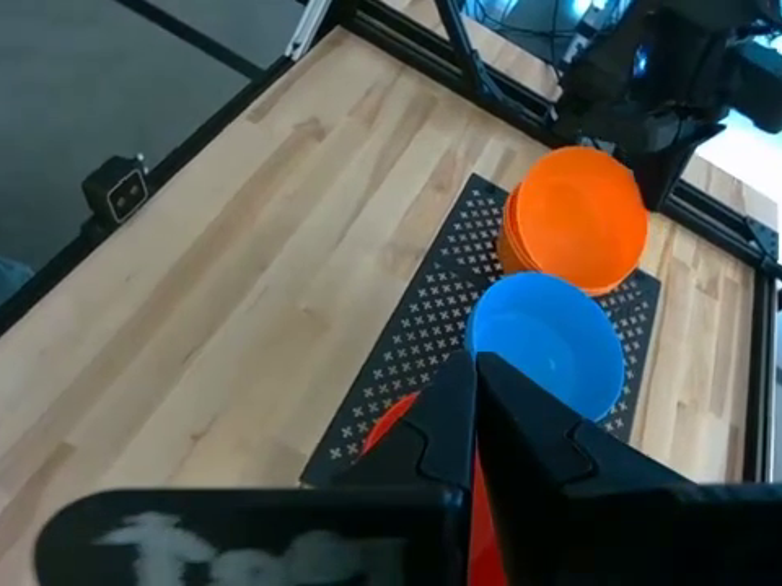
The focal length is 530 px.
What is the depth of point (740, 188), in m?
0.900
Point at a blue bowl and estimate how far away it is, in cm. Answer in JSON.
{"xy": [538, 323], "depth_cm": 42.5}
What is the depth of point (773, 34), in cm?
35.1
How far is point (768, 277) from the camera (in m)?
0.789
